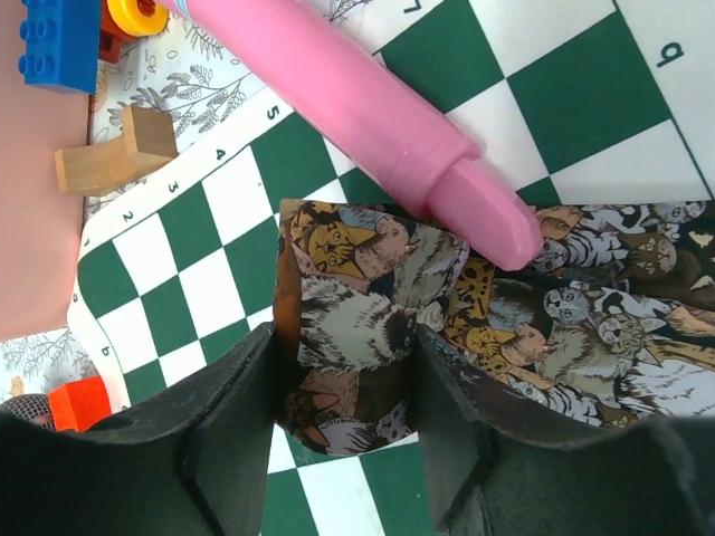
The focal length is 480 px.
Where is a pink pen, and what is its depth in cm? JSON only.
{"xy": [408, 147], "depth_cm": 15.0}
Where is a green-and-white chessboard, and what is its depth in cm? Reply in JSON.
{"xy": [606, 92], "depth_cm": 14.8}
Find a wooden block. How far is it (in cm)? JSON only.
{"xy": [95, 168], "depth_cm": 27.2}
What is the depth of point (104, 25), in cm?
24.1
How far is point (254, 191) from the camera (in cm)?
22.5
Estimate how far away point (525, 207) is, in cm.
14.4
